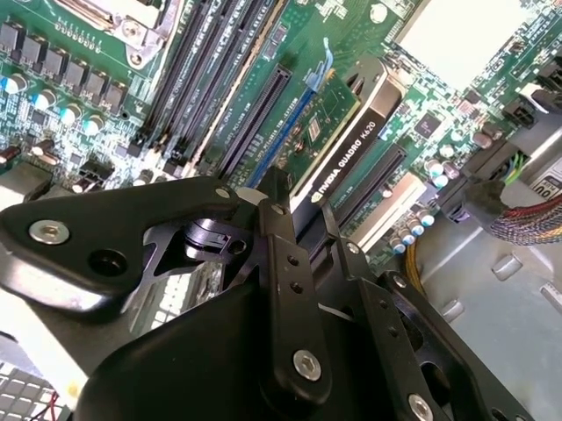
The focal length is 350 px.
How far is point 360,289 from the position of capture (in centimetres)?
9.7

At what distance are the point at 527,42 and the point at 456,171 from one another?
73 mm

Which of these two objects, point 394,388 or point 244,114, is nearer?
point 394,388

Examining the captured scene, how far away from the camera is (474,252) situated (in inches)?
7.91

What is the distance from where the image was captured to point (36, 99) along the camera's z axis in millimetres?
179

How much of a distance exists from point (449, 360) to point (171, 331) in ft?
0.242

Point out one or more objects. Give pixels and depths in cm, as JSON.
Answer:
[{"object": "gpu", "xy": [338, 145], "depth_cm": 13.3}]

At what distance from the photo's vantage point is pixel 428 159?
20.9 centimetres

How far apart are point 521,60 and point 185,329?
211mm

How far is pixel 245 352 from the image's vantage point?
0.068 meters

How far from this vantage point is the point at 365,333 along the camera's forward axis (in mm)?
83

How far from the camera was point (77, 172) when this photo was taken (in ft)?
0.688

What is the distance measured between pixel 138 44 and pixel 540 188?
221mm

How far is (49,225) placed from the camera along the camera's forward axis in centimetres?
6.7

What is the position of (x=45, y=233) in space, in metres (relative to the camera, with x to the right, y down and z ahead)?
(-0.044, 0.005, 0.065)

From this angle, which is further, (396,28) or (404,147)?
(404,147)

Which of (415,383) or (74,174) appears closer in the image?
(415,383)

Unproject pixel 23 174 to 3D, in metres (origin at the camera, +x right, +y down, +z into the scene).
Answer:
(-0.147, -0.020, 0.197)
